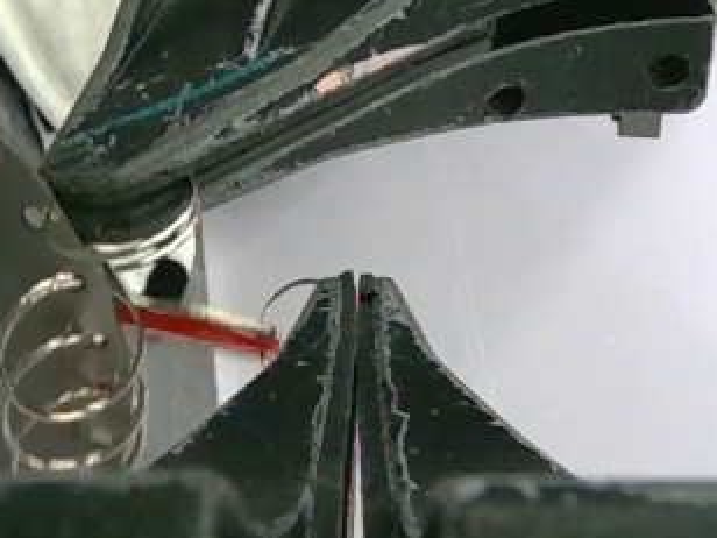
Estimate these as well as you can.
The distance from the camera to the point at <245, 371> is 94.8 cm.
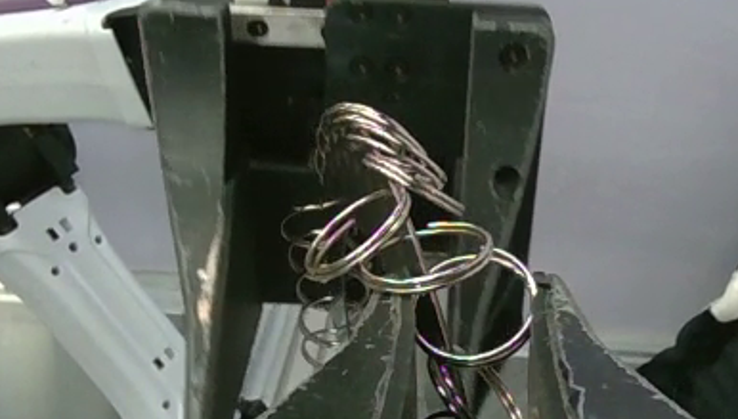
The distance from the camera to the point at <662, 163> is 76.3 cm.
